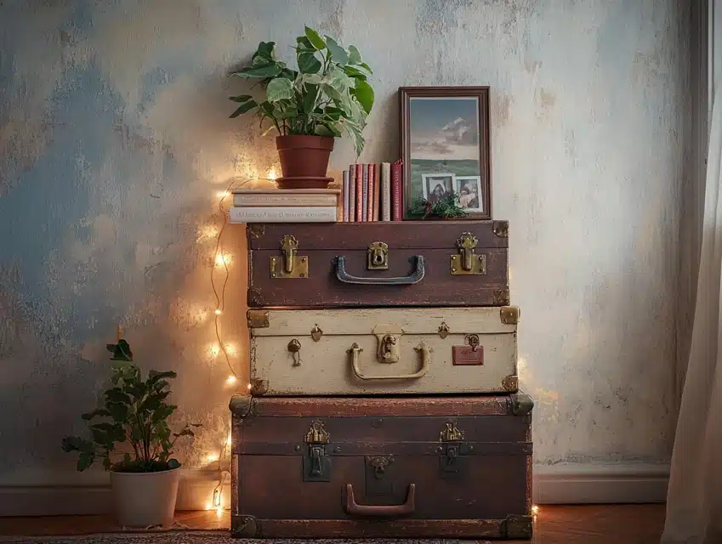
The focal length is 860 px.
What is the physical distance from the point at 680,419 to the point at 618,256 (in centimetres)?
71

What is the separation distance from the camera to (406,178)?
3006mm

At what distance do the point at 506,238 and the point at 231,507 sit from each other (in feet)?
3.98

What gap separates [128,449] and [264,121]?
1.28 metres

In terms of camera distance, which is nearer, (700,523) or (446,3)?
(700,523)

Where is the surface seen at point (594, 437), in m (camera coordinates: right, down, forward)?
(0.86, 0.61, 3.15)

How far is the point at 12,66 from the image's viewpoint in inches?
122

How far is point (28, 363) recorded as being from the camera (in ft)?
10.2

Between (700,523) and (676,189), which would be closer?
(700,523)

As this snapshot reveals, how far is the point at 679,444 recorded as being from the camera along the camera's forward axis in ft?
8.71

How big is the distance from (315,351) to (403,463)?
0.44m

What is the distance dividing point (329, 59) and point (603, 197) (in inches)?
44.0

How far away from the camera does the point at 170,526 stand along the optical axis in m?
2.85

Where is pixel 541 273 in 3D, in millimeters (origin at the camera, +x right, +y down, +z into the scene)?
(662, 5, 3146)

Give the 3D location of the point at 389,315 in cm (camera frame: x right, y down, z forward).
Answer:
(9, 14, 272)

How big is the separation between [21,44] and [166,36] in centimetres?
52

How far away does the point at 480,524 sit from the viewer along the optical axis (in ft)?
8.67

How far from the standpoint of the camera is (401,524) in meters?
2.65

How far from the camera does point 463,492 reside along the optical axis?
265 cm

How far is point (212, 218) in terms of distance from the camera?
3109 millimetres
